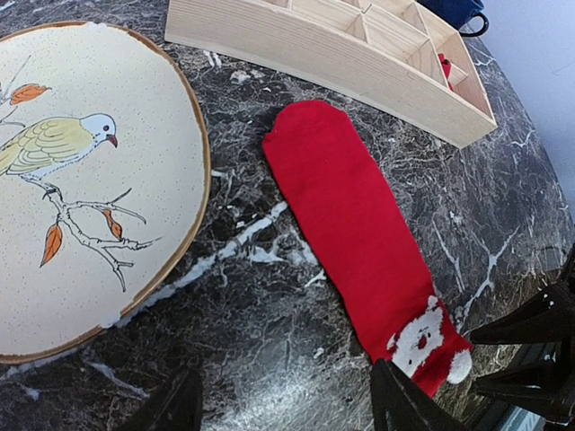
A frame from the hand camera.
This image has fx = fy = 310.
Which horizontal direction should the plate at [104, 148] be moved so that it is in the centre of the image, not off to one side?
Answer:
right
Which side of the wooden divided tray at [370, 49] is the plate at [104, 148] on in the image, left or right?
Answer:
left
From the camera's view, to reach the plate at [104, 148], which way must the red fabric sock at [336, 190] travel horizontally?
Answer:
left
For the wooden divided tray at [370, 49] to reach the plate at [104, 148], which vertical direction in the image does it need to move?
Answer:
down
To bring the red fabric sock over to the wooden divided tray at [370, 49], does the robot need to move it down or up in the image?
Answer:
up
